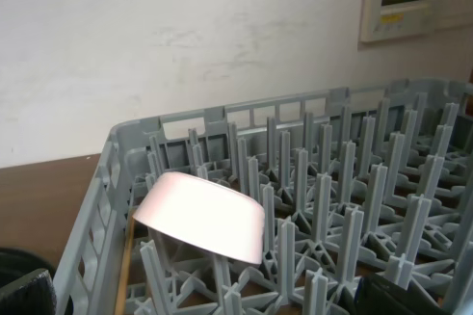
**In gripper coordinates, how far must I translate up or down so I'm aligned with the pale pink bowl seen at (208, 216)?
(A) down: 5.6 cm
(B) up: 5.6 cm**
(A)

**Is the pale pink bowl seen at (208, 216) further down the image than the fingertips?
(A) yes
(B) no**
(B)

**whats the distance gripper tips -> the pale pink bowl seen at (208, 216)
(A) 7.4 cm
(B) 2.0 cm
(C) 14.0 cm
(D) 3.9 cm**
(C)

